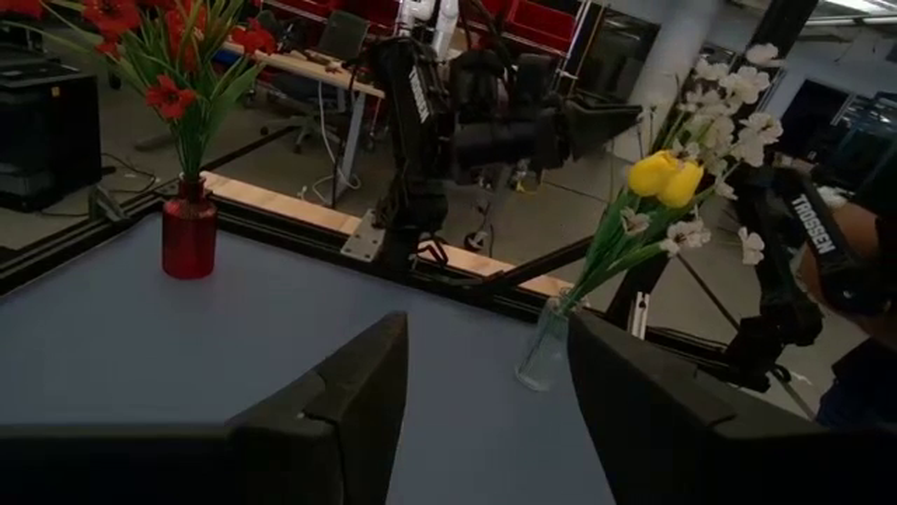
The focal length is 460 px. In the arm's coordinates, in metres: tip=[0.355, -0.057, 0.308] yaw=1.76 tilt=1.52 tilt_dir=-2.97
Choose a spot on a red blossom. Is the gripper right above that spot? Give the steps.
Red blossom: at (170, 98)
Where the gripper would land: below the picture
Error right in the picture ~ -0.243 m
Error up in the picture ~ 0.299 m
Picture right, in the arm's axes = (cos(yaw), sin(yaw)) = (cos(1.76), sin(1.76)) = (-0.188, 0.982)
Picture up, in the arm's axes = (-sin(yaw), cos(yaw)) = (-0.982, -0.188)
Move = error right * picture right + error up * picture up = -0.243 * (-0.188, 0.982) + 0.299 * (-0.982, -0.188) = (-0.248, -0.295) m
Goal = tip + move = (0.355, -0.057) + (-0.248, -0.295) = (0.107, -0.352) m
Distance to move = sqrt((-0.248)**2 + (-0.295)**2) = 0.385 m
Lined up (within 0.02 m)? 0.385 >= 0.02, so no
